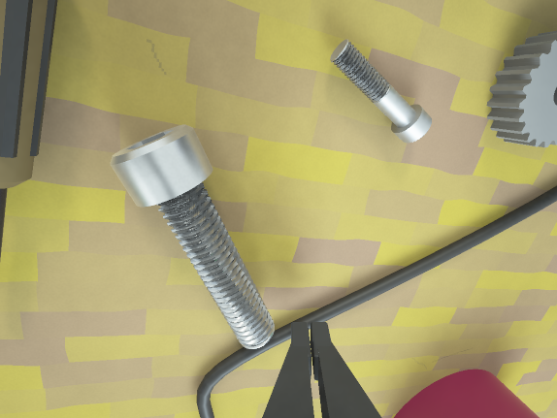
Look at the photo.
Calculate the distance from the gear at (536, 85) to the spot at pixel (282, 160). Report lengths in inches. It comes to 3.9 in.
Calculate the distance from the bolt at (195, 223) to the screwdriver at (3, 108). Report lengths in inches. It comes to 2.1 in.
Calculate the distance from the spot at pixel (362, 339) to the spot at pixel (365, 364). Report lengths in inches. It comes to 0.8 in.
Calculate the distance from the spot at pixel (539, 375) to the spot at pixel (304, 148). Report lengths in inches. It comes to 10.7 in.
